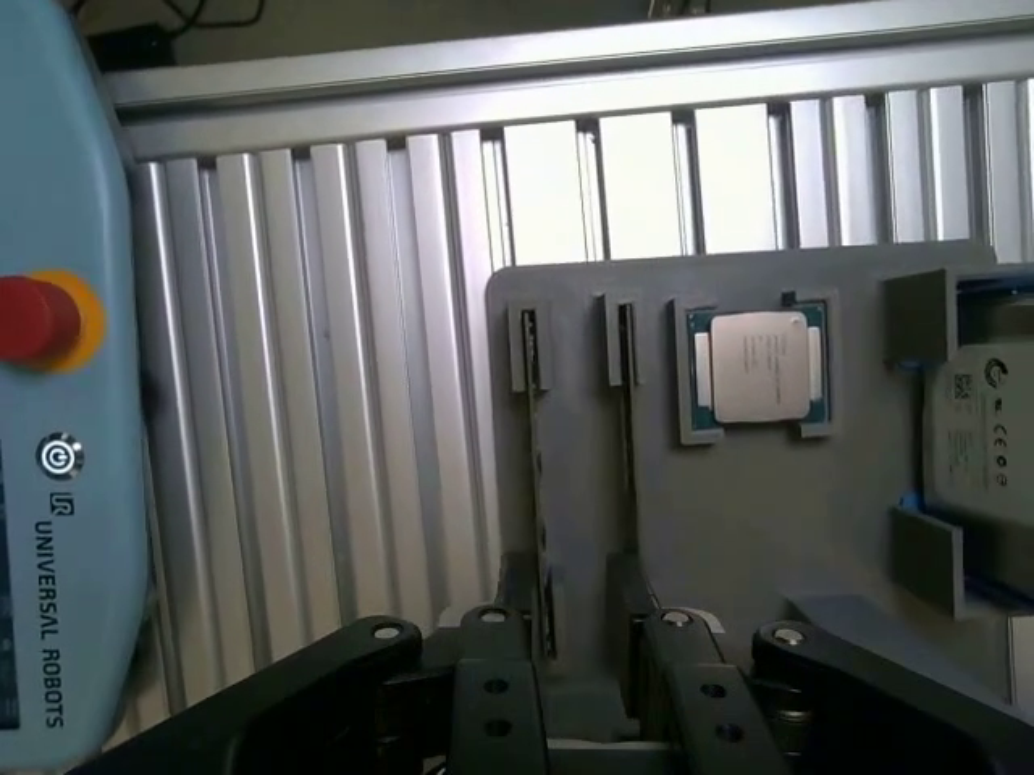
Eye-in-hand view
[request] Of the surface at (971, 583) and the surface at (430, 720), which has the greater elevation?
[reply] The surface at (430, 720).
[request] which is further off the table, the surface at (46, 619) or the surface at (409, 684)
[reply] The surface at (409, 684).
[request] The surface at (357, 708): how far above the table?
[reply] 17.7 cm.
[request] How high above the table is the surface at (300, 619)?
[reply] 0.0 cm.
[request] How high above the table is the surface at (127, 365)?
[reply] 3.8 cm.
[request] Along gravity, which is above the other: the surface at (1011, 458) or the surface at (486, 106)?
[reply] The surface at (1011, 458).
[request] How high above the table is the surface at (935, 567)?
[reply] 3.5 cm.
